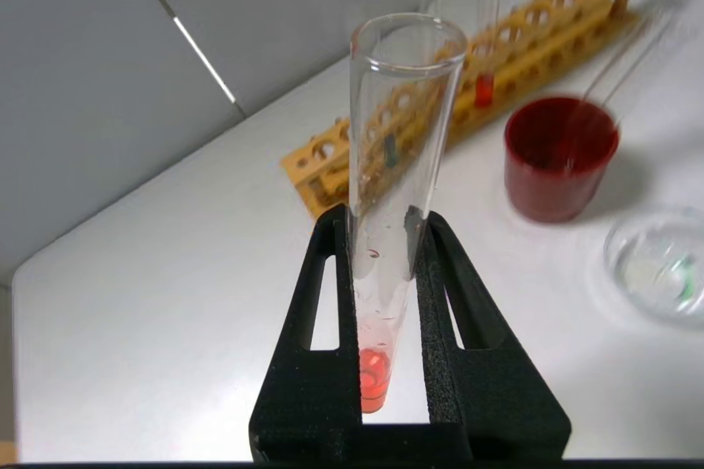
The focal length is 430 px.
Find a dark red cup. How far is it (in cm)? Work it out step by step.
Location: (562, 132)
Edge pixels: (561, 97), (561, 221)
Size in the image = 221 − 97 = 124 px
Real size ≈ 10.6 cm
Depth = focal length × real size ÷ size in the image = 430 × 10.6 ÷ 124 = 36.8 cm
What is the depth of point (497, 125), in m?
0.456
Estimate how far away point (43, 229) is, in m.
0.570
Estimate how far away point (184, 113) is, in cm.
54.9
